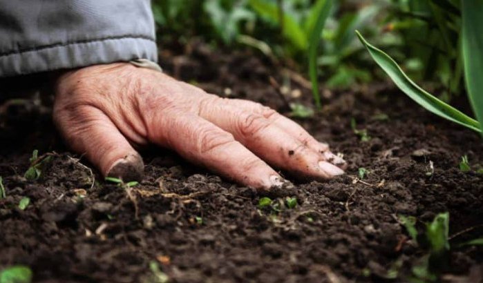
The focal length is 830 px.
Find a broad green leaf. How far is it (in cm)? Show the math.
Position in the image: (439, 232)
Edges: (437, 252), (441, 213)
Apparent size = √((441 - 437)² + (252 - 213)²) = 39 px
Real size ≈ 1.9 cm
Distance = focal length × real size / apparent size = 830 × 1.9 / 39 = 40.4 cm
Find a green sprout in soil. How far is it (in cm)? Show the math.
Position in the image: (121, 182)
Edges: (104, 179), (137, 185)
Apparent size = √((137 - 104)² + (185 - 179)²) = 34 px
Real size ≈ 1.8 cm
Distance = focal length × real size / apparent size = 830 × 1.8 / 34 = 43.9 cm
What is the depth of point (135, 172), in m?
0.463
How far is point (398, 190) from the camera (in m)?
0.463
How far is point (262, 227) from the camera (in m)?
0.429
